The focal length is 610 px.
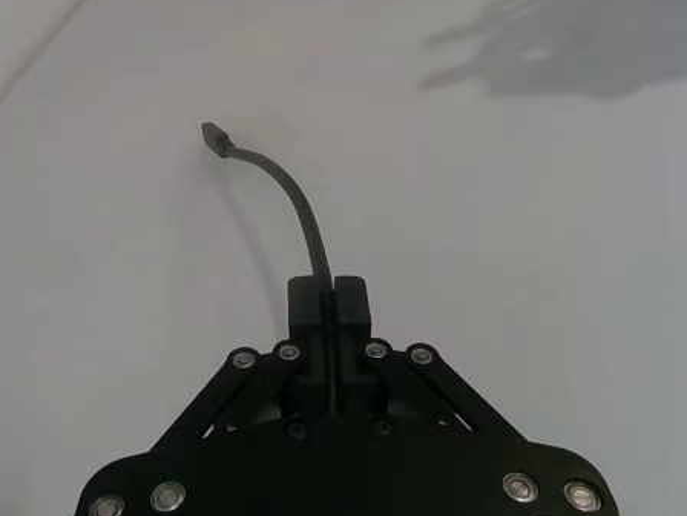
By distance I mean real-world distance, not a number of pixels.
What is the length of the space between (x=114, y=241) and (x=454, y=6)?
241 mm

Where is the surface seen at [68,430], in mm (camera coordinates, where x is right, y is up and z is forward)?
(-124, -77, 266)

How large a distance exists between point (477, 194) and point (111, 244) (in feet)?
0.668

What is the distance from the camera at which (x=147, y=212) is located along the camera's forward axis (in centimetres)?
34.4

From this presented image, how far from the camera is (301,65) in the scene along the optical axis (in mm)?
380

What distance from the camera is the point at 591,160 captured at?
0.260m

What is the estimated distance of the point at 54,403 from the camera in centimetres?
27.7

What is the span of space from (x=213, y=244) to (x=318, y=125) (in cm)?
9.1

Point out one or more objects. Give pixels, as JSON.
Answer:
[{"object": "data cable", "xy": [293, 198]}]

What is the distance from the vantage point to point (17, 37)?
50.3 cm

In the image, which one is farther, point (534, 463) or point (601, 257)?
point (601, 257)

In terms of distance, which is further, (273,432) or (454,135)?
(454,135)

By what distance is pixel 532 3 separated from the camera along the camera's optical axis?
1.068ft

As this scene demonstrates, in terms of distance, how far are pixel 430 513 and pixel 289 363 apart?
0.189ft

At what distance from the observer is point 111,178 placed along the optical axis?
0.376m

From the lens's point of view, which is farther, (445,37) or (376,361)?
(445,37)

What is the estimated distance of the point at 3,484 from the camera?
255 millimetres

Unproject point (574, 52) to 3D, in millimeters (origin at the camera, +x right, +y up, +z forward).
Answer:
(112, 100, 296)
